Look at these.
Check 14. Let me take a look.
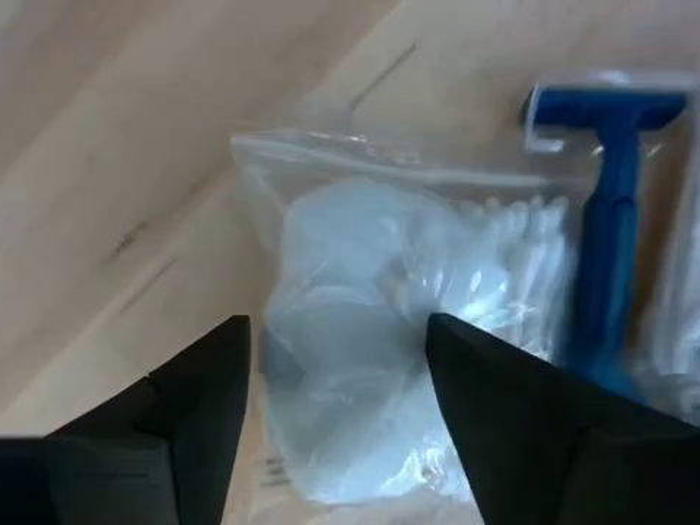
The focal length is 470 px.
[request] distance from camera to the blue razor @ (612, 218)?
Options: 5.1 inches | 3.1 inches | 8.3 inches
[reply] 5.1 inches
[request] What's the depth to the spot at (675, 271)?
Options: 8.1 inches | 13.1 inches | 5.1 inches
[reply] 5.1 inches
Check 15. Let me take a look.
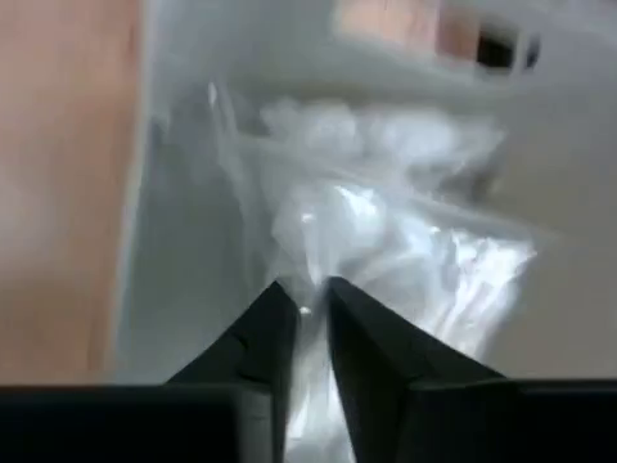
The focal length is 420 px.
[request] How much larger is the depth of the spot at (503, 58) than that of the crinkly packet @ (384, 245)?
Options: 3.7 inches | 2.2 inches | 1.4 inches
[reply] 2.2 inches
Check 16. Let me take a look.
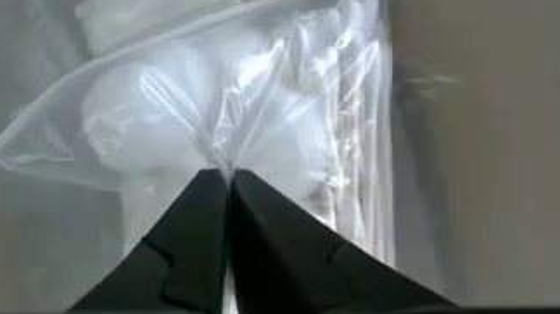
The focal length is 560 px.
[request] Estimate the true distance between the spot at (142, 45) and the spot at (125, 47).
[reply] 0.2 inches
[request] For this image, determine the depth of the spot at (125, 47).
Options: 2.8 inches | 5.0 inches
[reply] 5.0 inches
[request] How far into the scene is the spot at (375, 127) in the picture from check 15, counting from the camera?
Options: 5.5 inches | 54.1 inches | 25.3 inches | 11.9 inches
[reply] 5.5 inches
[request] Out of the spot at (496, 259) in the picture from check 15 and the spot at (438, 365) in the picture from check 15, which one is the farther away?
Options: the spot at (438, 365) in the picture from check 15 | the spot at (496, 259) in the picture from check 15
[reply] the spot at (496, 259) in the picture from check 15
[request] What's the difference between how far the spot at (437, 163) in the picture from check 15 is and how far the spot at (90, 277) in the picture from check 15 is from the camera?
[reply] 0.9 inches
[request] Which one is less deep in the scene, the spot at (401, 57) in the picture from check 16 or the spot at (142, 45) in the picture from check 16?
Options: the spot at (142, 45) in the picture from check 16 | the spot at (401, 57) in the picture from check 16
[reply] the spot at (142, 45) in the picture from check 16
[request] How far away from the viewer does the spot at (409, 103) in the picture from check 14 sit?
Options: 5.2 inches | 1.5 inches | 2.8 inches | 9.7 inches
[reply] 5.2 inches
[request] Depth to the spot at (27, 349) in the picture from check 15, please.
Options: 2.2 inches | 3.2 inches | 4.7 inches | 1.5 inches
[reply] 4.7 inches
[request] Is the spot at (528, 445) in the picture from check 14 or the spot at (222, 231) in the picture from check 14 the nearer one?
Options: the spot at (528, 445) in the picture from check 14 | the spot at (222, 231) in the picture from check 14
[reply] the spot at (528, 445) in the picture from check 14
